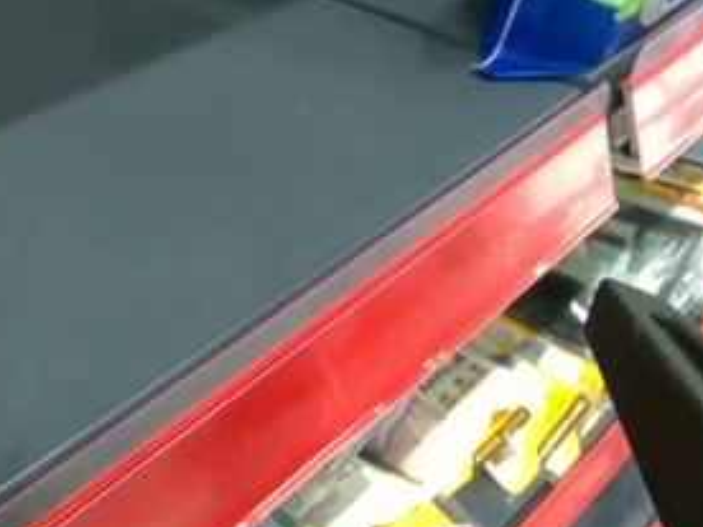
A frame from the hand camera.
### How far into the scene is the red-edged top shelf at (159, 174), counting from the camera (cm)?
About 27.9 centimeters

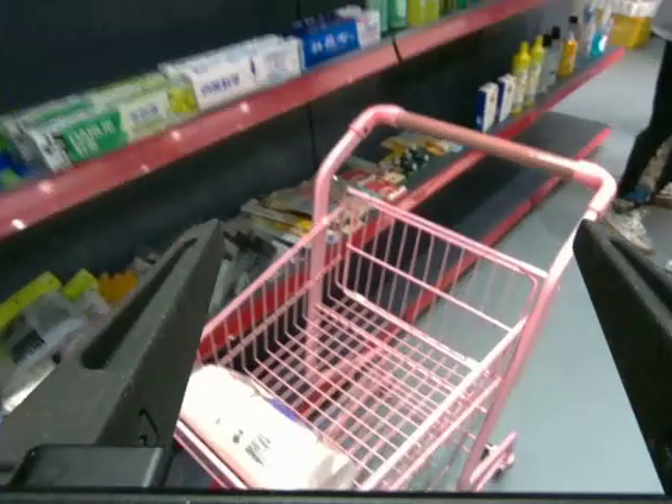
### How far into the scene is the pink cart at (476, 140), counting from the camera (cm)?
About 71.8 centimeters

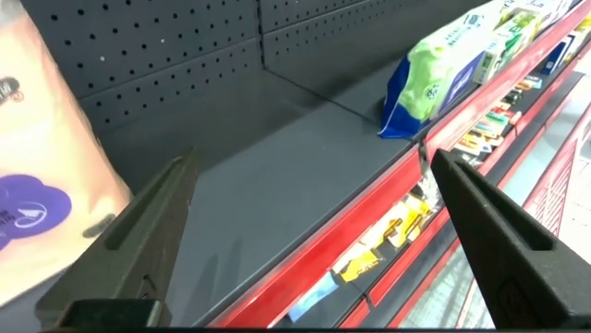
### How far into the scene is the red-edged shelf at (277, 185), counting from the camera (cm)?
About 32.8 centimeters

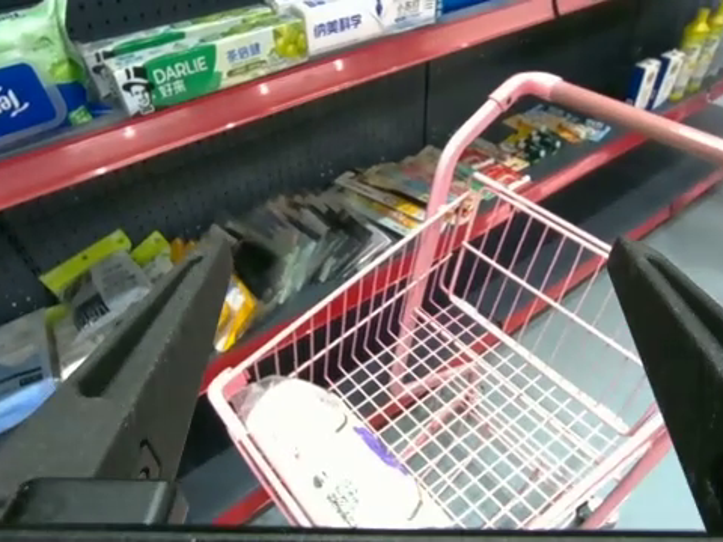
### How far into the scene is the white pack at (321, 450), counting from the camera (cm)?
About 44.7 centimeters

